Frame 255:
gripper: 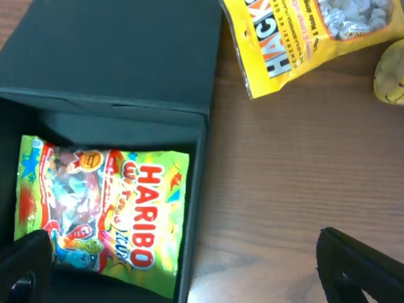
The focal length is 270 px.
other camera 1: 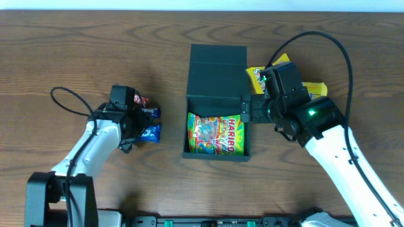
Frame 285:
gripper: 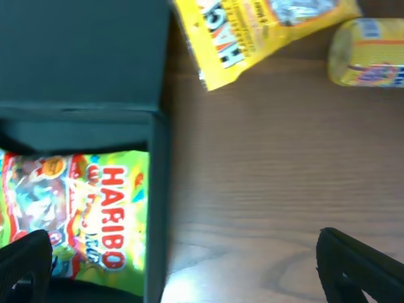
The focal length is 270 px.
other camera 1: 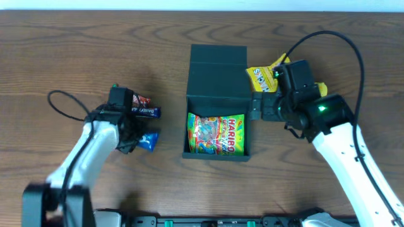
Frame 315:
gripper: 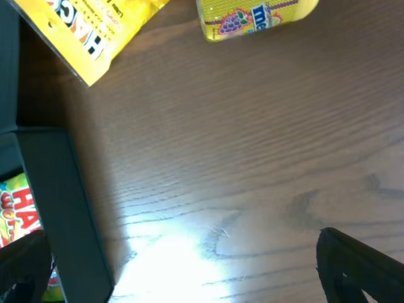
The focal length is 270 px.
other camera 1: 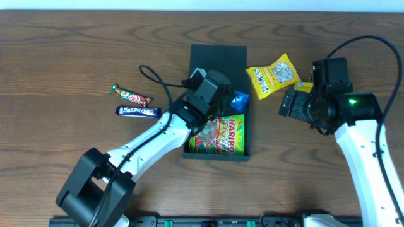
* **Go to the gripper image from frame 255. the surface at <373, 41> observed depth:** 27.0 cm.
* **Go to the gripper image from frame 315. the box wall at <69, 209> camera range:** 23.7 cm.
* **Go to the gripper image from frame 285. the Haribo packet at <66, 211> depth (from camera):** 26.5 cm.
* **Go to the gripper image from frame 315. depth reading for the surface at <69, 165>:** 25.7 cm.
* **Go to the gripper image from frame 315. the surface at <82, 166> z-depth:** 27.4 cm.
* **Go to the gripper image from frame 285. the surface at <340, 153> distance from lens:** 28.3 cm.
